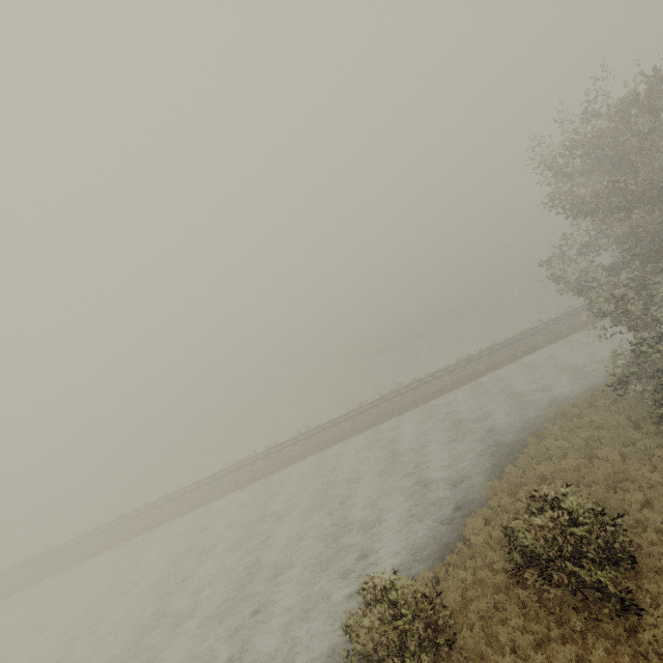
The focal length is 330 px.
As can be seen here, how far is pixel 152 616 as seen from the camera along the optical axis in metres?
17.2

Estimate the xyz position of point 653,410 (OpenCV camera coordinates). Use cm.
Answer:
(1568, 386, 1616)

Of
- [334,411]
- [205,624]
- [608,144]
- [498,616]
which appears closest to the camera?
[498,616]

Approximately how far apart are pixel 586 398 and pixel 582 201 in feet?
36.0

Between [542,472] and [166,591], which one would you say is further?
[166,591]

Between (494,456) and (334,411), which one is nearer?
(494,456)

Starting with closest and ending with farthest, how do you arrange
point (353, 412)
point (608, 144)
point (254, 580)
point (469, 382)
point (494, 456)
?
point (608, 144)
point (254, 580)
point (494, 456)
point (469, 382)
point (353, 412)

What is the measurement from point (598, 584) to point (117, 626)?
2248cm

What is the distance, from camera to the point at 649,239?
1530 cm

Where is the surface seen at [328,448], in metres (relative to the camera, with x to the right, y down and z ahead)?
(-0.23, 10.28, 29.25)

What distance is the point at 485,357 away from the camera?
3375cm

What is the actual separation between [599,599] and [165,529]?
1149 inches

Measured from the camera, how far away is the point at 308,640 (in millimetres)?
12242

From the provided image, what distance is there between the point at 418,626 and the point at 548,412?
50.4ft

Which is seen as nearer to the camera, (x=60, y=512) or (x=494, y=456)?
(x=494, y=456)

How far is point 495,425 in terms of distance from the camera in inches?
851

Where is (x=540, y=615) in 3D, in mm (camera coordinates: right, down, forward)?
(6002, 8176, 9531)

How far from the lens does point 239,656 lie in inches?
505

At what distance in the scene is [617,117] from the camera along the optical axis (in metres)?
14.4

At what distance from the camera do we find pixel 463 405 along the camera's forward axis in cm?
2673

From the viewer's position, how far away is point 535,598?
979 centimetres
